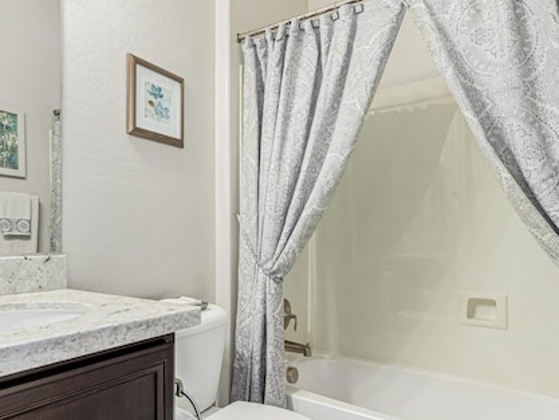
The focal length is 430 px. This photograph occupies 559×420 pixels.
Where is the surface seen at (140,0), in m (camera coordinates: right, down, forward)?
(-0.52, -0.78, 1.59)

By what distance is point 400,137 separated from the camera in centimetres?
237

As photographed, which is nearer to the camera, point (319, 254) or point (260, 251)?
point (260, 251)

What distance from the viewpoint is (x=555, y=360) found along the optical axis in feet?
6.50

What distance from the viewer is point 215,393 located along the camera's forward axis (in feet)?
4.85

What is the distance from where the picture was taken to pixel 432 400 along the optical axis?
2068 mm

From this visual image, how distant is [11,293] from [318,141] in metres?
1.16

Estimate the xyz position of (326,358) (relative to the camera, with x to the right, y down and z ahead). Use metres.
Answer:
(0.25, 0.82, 2.33)

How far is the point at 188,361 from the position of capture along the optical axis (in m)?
1.32

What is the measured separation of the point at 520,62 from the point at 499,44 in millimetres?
83

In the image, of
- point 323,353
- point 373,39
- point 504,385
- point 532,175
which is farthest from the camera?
point 323,353

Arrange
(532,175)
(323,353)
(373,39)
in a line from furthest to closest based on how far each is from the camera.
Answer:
1. (323,353)
2. (373,39)
3. (532,175)

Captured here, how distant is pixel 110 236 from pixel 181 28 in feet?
3.11

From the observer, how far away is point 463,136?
2.22 meters

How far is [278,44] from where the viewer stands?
1805mm

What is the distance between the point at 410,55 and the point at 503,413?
5.85ft

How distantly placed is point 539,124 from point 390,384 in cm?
141

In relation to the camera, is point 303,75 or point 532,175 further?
point 303,75

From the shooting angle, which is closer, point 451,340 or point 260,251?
point 260,251

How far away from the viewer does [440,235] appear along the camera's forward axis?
2252mm

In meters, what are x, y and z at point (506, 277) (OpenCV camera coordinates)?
(1.06, 0.32, 2.11)

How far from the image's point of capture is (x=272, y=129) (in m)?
1.79

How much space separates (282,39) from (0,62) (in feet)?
3.54
